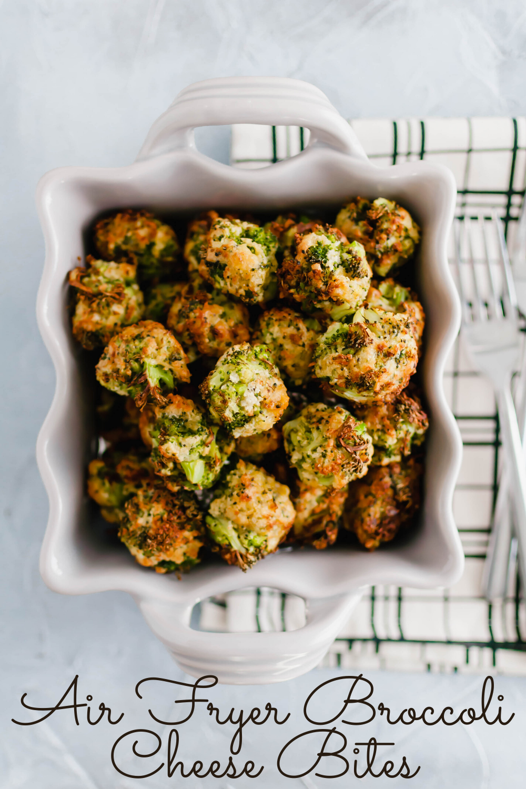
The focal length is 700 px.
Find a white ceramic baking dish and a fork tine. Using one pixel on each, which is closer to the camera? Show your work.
White ceramic baking dish: pixel (70, 404), depth ≈ 28.6 cm
Fork tine: pixel (505, 271), depth ≈ 34.6 cm
Comparison: 28.6 < 34.6
Closer: white ceramic baking dish
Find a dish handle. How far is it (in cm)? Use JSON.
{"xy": [252, 111], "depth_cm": 25.9}
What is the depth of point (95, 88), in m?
0.366
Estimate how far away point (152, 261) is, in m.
0.290
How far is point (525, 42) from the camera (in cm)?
36.4
